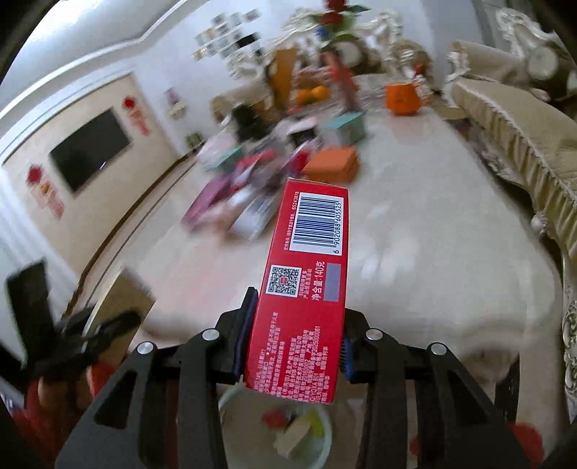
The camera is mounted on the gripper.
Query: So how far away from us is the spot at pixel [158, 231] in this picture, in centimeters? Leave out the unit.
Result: 44.0
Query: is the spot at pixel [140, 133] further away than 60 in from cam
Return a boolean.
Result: true
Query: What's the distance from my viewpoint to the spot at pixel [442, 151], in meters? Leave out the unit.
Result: 0.280
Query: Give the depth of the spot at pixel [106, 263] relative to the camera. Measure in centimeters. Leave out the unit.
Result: 186.4
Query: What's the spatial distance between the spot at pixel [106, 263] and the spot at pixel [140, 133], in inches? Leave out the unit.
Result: 79.5
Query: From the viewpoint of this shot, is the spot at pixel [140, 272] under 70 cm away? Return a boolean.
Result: true
